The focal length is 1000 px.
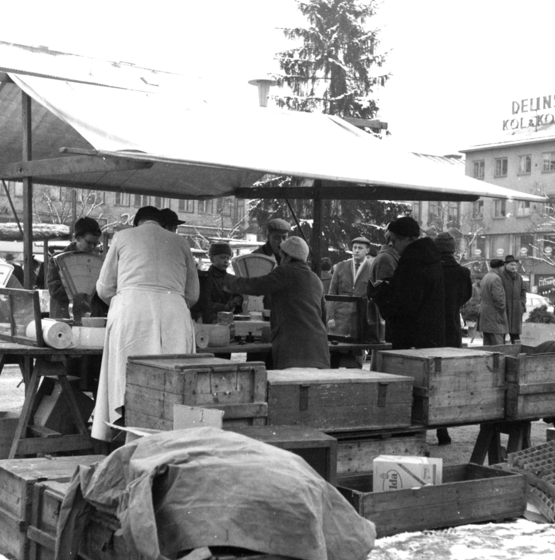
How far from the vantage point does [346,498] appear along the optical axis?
5.46 m

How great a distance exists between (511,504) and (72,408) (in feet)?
9.85

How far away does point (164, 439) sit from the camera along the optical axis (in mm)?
3756

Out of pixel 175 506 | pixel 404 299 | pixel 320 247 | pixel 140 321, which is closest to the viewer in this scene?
pixel 175 506

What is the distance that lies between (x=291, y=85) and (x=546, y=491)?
94.7ft

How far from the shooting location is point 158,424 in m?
5.51

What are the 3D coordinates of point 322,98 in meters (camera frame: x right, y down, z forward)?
(1.50, -6.01, 33.31)

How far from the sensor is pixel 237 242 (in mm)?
25776

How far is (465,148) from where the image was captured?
6375cm

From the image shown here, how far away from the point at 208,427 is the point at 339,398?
7.34 feet

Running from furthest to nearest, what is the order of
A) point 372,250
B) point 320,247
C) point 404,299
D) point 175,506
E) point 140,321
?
point 372,250 > point 320,247 > point 404,299 > point 140,321 > point 175,506

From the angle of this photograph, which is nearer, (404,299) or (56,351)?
(56,351)

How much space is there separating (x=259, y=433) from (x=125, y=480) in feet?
4.18

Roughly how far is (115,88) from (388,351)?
2.87 meters

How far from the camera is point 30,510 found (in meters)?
4.62

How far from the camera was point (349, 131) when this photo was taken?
8873 mm

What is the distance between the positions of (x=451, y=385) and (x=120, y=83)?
29.2 m

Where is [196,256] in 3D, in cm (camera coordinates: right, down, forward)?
(-194, -56, 2390)

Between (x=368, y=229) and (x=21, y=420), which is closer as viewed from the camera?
(x=21, y=420)

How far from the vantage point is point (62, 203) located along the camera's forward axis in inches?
1848

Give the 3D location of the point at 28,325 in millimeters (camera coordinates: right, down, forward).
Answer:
(-1662, 301, 6661)

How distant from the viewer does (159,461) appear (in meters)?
3.50
